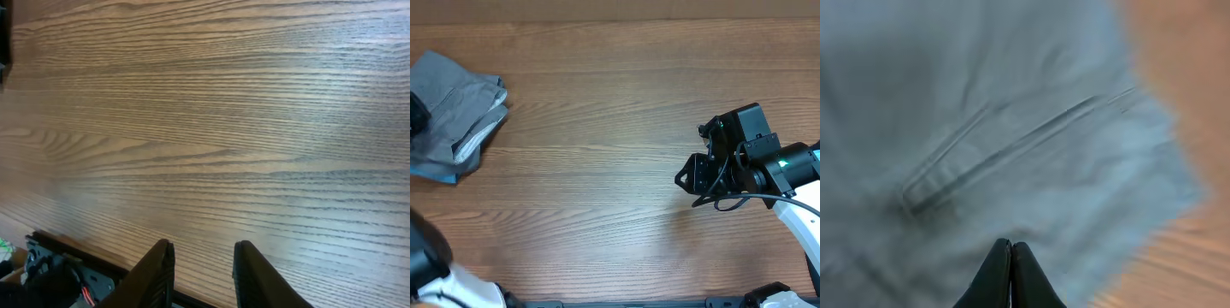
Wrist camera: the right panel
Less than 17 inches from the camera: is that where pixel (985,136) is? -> yes
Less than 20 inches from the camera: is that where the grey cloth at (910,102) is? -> yes
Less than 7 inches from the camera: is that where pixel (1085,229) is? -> no
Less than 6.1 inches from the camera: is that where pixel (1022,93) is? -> no
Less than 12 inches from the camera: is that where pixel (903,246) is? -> yes
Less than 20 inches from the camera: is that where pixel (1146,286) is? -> yes
